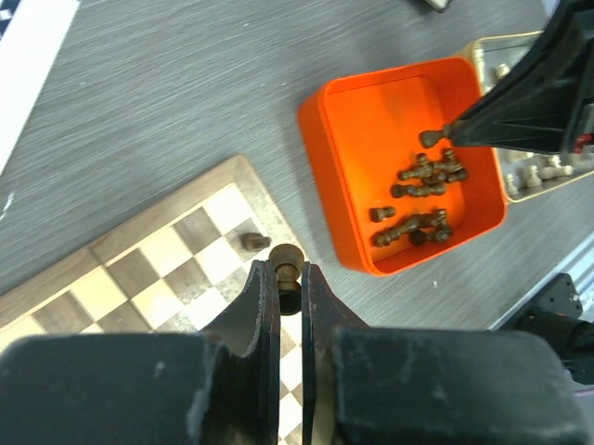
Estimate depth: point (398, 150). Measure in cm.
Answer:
40.4
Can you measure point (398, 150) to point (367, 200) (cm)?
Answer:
7.0
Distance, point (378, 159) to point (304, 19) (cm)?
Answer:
16.2
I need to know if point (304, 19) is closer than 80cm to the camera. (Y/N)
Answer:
Y
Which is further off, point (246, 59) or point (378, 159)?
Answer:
point (378, 159)
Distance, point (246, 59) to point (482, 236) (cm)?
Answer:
34.6
